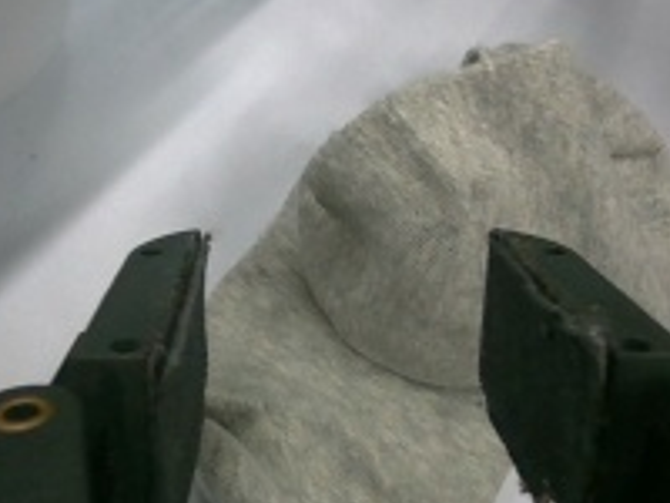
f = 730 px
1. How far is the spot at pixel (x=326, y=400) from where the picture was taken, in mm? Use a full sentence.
Looking through the camera, the spot at pixel (x=326, y=400) is about 163 mm away.
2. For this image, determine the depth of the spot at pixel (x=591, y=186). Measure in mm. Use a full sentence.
The camera depth at the spot at pixel (x=591, y=186) is 167 mm.
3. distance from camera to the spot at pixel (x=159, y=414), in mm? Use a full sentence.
The spot at pixel (x=159, y=414) is at a depth of 72 mm.
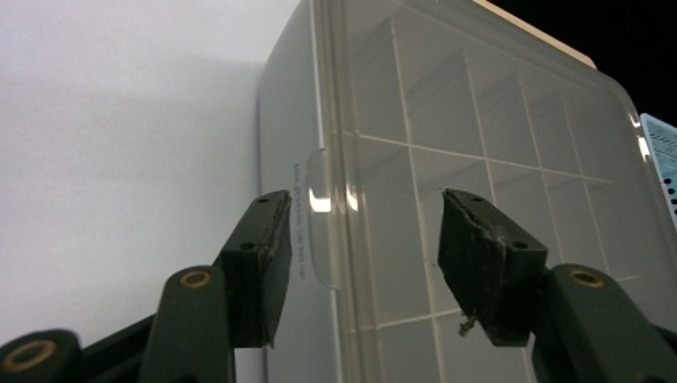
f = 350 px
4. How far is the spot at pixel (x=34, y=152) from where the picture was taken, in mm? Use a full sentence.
Looking through the camera, the spot at pixel (x=34, y=152) is about 140 mm away.
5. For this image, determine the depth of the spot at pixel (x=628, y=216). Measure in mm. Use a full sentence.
The camera depth at the spot at pixel (x=628, y=216) is 272 mm.
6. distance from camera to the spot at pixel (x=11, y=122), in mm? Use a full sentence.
The spot at pixel (x=11, y=122) is at a depth of 139 mm.
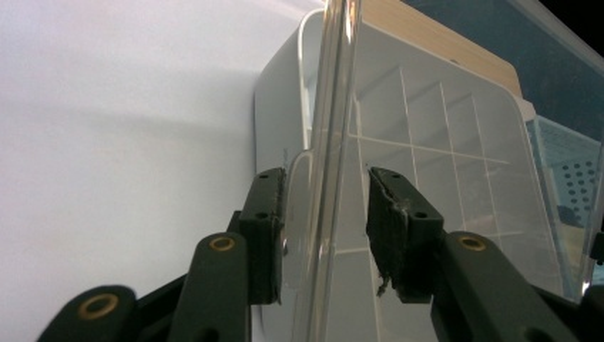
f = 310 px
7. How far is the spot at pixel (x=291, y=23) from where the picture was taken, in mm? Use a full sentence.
Looking through the camera, the spot at pixel (x=291, y=23) is about 297 mm away.
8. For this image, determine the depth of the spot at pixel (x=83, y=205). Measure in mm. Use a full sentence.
The camera depth at the spot at pixel (x=83, y=205) is 175 mm.
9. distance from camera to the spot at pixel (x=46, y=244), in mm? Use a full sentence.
The spot at pixel (x=46, y=244) is at a depth of 163 mm.
